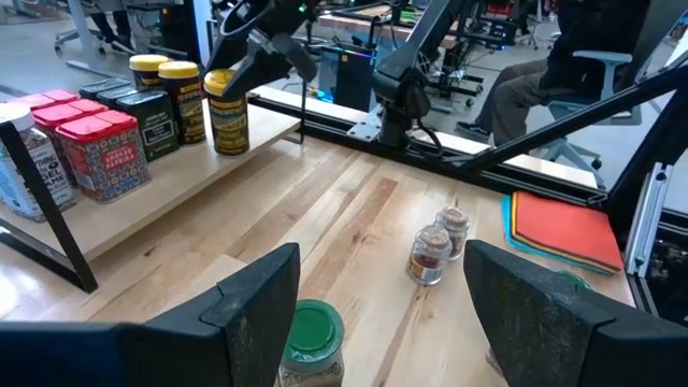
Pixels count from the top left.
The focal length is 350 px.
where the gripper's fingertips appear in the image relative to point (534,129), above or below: below
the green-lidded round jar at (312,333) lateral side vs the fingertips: left
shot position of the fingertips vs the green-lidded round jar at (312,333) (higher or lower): higher
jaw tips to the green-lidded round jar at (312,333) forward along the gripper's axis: 7.2 cm
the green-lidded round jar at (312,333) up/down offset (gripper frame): 9.4 cm down
